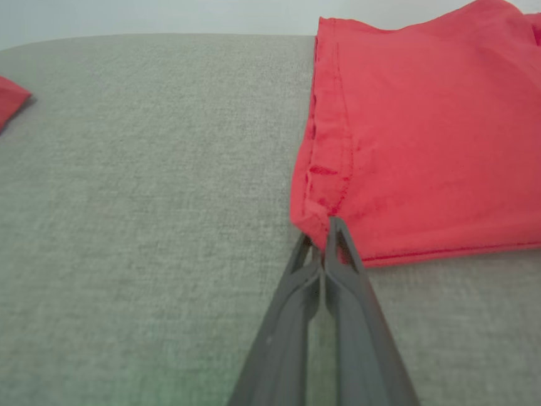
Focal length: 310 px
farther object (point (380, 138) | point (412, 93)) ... Point (412, 93).
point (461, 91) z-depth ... 17 centimetres.
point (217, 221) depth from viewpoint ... 13 centimetres.
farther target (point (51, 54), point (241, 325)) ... Point (51, 54).
